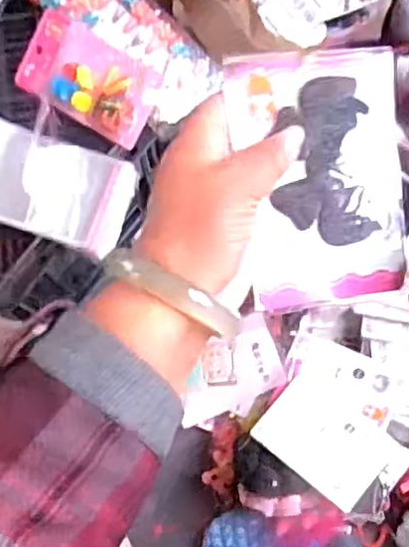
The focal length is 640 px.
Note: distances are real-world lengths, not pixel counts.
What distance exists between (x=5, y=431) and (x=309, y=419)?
489 millimetres

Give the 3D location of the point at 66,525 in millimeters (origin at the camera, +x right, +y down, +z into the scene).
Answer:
(-60, 110, 275)

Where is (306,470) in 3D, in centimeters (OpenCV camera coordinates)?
(11.2, 21.8, 68.3)

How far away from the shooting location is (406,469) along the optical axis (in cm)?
68.7

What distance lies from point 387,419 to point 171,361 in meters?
0.473

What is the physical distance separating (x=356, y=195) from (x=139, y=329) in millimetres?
146

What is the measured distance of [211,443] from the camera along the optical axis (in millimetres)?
768

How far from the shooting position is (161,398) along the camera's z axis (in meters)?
0.295

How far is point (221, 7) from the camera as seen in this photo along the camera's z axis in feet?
2.387

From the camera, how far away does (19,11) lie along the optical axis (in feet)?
2.566

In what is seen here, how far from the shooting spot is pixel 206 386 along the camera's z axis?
772 millimetres

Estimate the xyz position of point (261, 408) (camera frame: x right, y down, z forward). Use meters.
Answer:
(0.067, 0.159, 0.743)

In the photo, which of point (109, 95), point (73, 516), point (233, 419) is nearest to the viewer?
point (73, 516)

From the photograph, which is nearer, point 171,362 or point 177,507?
point 171,362

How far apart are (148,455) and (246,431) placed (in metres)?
0.462

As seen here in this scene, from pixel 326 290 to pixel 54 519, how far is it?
0.185 m

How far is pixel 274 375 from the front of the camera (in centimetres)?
74.6

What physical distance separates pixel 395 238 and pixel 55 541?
235 millimetres

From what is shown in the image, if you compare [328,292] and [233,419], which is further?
[233,419]

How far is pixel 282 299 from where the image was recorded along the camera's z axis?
0.356 m

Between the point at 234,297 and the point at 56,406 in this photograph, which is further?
the point at 234,297

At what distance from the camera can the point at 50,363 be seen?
28.9cm

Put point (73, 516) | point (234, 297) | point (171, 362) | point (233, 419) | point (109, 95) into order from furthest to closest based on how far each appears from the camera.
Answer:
1. point (233, 419)
2. point (109, 95)
3. point (234, 297)
4. point (171, 362)
5. point (73, 516)
